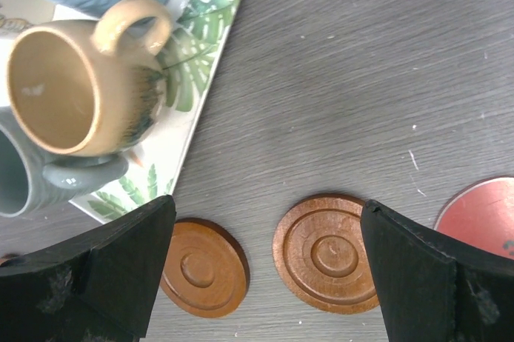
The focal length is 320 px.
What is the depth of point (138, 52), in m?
0.233
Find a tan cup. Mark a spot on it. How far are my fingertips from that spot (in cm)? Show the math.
Where the fingertips would meet: pixel (265, 207), depth ≈ 14.9 cm
Tan cup: pixel (76, 71), depth ≈ 25.7 cm
Forward = object depth − fingertip depth = 25.7 − 14.9 = 10.8 cm
Right of the fingertips ≈ -15.6 cm
Down from the fingertips ≈ -9.7 cm
Total distance = √(forward² + right² + down²) = √(10.8² + (-15.6)² + (-9.7)²) = 21.3 cm
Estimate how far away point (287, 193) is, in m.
0.282
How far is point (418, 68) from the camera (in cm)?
22.5
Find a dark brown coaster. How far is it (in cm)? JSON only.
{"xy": [318, 252], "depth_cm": 27.8}
